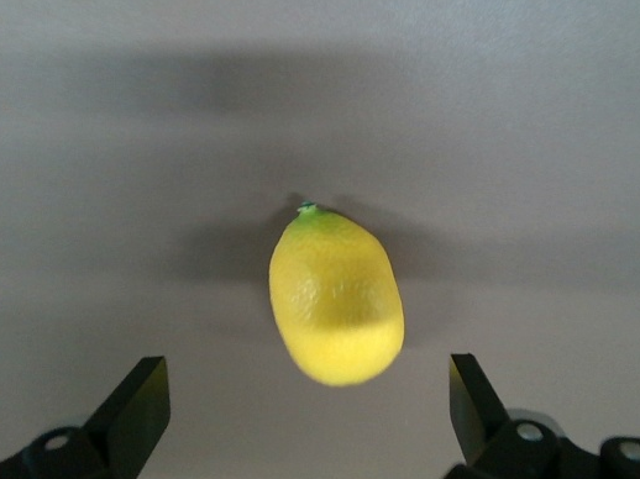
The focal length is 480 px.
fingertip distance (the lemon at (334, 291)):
1.7 inches
